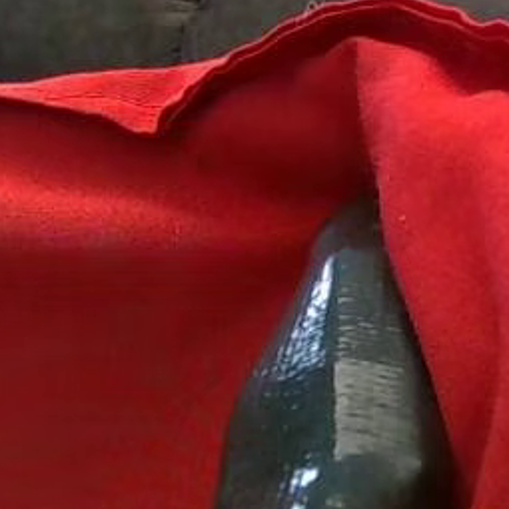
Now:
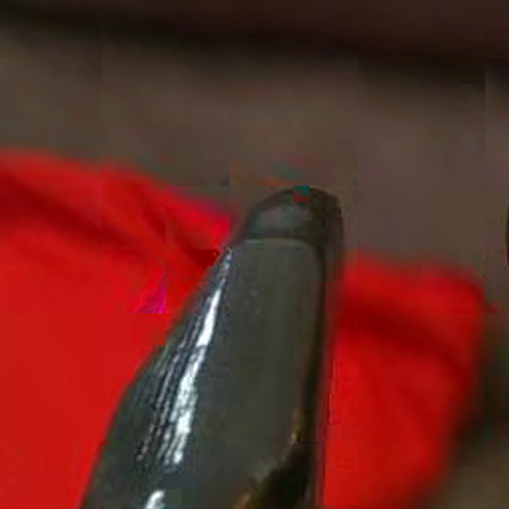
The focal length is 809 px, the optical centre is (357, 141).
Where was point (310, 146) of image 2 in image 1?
hidden
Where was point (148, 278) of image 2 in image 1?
hidden
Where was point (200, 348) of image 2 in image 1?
on the gripper
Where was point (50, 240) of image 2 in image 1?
hidden
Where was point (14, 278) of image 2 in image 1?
hidden
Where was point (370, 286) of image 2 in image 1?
out of view
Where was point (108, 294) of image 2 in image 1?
hidden
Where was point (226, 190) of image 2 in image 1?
hidden
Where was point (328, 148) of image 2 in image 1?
out of view
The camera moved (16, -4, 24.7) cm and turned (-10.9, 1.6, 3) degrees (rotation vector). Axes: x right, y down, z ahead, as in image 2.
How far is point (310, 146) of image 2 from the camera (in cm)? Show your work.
Same point in image 1: hidden, so can't triangulate
Estimated depth ≈ 51.7 cm
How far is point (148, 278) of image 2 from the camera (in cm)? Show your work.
Same point in image 1: hidden, so can't triangulate
Estimated depth ≈ 49.9 cm
